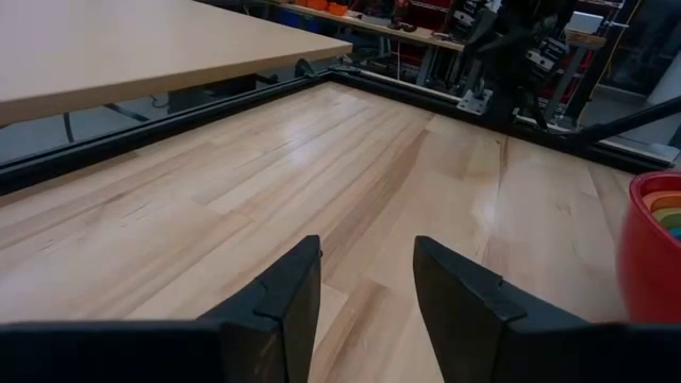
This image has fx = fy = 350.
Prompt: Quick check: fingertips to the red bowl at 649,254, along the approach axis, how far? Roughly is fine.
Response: Approx. 0.09 meters

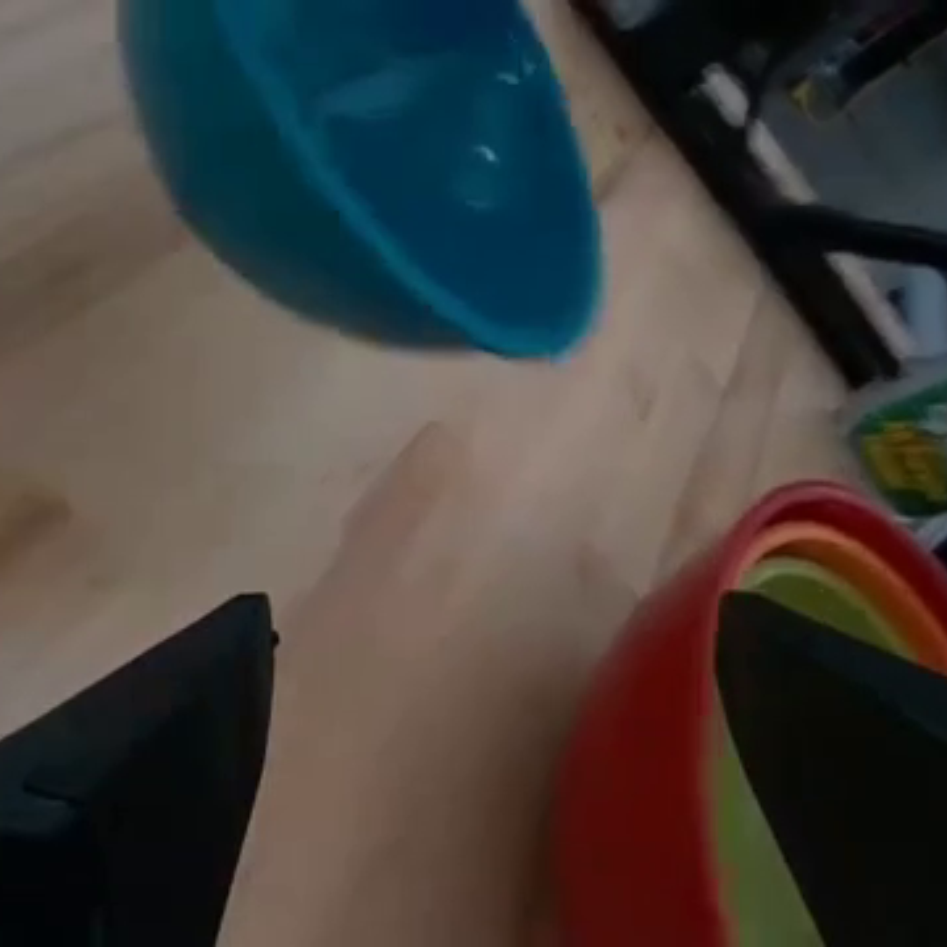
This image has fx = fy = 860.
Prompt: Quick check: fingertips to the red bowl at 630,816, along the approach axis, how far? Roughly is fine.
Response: Approx. 0.09 meters

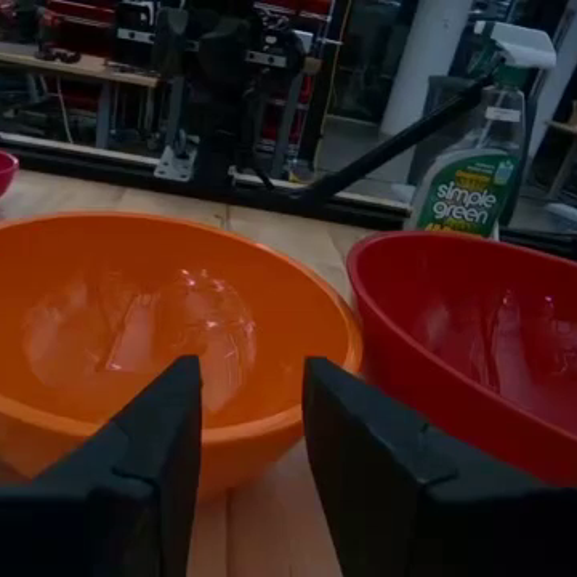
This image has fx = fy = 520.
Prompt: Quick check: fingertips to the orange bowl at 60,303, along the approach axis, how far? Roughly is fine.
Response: Approx. 0.21 meters

